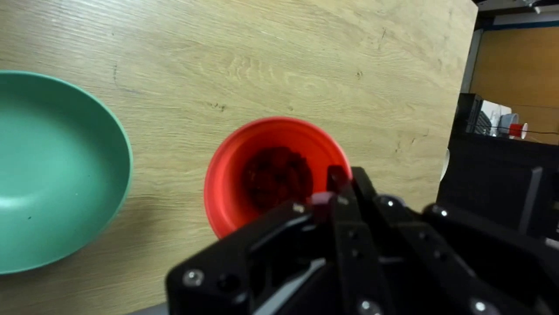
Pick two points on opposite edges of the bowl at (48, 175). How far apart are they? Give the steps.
Real size ≈ 13.6 cm
Edges: (66, 82), (66, 256)
Apparent size = 256 - 82 = 174 px
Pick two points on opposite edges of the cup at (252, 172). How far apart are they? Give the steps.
Real size ≈ 7.5 cm
Edges: (204, 193), (332, 139)
Apparent size = √((332 - 204)² + (193 - 139)²) = 139 px
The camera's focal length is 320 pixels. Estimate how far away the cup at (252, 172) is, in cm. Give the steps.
Depth = focal length × real size / apparent size = 320 × 7.5 / 139 = 17.3 cm
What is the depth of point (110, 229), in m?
0.35
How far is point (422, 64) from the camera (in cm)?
76.5
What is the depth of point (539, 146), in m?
1.06
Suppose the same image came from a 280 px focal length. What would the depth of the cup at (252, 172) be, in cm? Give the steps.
Depth = focal length × real size / apparent size = 280 × 7.5 / 139 = 15.1 cm
